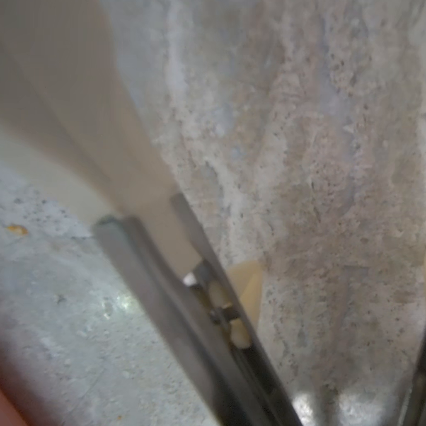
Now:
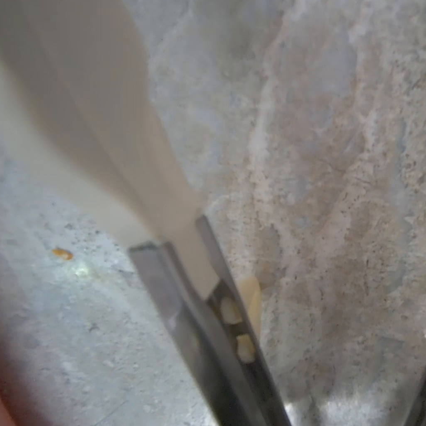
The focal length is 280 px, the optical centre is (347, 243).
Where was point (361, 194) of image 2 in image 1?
[292, 110]
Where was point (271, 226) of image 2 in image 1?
[206, 164]
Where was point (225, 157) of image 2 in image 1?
[145, 99]
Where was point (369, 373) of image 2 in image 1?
[338, 307]
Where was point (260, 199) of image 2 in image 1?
[189, 137]
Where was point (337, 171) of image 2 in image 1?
[261, 90]
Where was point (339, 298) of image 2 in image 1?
[290, 230]
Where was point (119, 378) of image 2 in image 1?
[94, 347]
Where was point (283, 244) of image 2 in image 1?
[222, 181]
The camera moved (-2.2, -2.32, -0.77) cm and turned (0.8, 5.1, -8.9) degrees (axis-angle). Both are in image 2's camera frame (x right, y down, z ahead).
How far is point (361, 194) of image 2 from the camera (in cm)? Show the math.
Match in image 1: (292, 110)
Lens distortion: small, but non-square pixels can throw off triangulation
Depth by eye ~ 8.8 cm
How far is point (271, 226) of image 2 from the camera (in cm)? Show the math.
Match in image 1: (206, 164)
Lens distortion: small, but non-square pixels can throw off triangulation
Depth by eye ~ 8.9 cm
